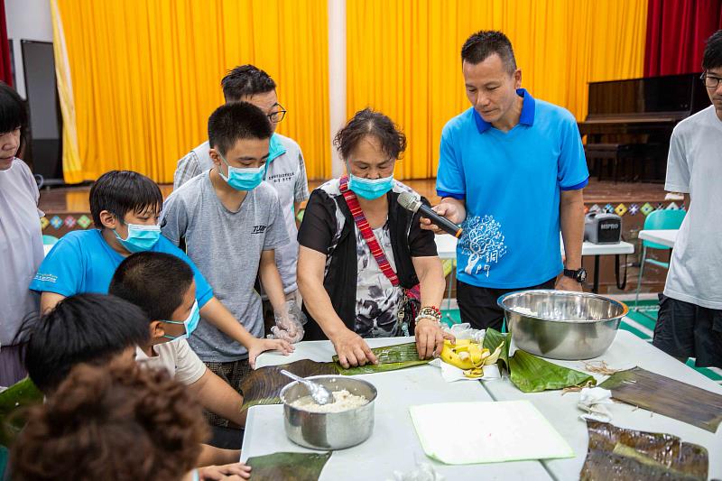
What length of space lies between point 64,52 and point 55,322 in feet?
21.4

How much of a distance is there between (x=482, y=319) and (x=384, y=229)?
0.56 metres

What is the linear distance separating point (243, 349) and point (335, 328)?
487mm

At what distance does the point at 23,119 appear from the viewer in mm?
1627

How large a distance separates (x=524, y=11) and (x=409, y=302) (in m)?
6.73

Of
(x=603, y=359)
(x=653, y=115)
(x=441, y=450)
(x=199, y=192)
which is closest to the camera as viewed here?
(x=441, y=450)

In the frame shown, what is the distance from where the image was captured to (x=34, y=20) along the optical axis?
649 centimetres

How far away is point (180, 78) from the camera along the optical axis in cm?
696

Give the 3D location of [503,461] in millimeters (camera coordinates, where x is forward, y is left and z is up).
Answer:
(1106, -270, -420)

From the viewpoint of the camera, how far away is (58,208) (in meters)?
5.02

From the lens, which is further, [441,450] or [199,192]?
[199,192]

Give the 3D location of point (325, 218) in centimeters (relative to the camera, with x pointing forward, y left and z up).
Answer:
(182, 11, 7)

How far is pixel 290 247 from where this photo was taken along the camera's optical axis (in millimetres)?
2547

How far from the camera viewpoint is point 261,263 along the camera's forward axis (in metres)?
2.14

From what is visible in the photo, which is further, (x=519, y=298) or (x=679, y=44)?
(x=679, y=44)

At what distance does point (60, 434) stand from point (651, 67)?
870 cm

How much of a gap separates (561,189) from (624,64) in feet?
22.5

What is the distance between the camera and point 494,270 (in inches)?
82.9

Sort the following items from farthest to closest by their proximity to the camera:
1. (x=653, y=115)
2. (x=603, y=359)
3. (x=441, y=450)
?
(x=653, y=115), (x=603, y=359), (x=441, y=450)

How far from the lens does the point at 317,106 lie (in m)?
7.37

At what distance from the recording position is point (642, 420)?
126 cm

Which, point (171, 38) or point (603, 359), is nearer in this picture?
point (603, 359)

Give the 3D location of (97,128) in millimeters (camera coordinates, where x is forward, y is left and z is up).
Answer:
(6895, 3115, 1325)
